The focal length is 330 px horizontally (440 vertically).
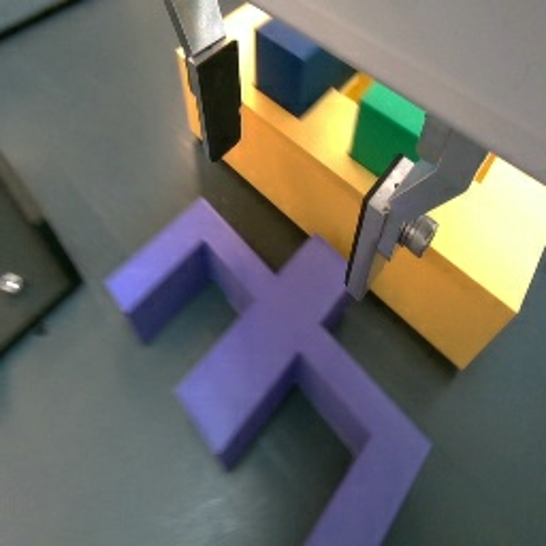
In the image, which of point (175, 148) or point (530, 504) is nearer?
point (530, 504)

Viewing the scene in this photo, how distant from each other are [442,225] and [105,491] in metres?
0.19

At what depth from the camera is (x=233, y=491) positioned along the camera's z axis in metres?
0.16

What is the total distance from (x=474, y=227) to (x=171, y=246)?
15.8 cm

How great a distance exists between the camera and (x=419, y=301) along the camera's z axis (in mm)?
180

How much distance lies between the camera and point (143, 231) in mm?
232

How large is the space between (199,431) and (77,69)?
0.961 feet

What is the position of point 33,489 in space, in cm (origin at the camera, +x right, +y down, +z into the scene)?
(-11.5, 8.0, 16.2)

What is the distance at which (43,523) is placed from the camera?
156 millimetres

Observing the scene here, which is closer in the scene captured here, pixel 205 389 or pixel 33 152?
pixel 205 389

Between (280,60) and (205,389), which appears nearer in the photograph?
(205,389)

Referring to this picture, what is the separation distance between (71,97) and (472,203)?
12.75 inches

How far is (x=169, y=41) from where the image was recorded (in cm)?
33.8

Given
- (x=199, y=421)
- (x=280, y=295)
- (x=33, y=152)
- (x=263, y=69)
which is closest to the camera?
(x=199, y=421)

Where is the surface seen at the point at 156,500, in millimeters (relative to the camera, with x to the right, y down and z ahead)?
(-53, 83, 160)

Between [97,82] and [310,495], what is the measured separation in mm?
316

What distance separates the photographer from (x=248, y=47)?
23.2 cm

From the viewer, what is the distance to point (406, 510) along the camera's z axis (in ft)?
0.52

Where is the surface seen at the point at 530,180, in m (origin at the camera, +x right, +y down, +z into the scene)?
(0.139, -0.037, 0.175)

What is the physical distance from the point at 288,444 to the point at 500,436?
0.11 metres

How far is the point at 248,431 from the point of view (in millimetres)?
160

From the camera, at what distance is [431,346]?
0.636 feet

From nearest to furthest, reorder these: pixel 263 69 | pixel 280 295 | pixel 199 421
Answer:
pixel 199 421, pixel 280 295, pixel 263 69
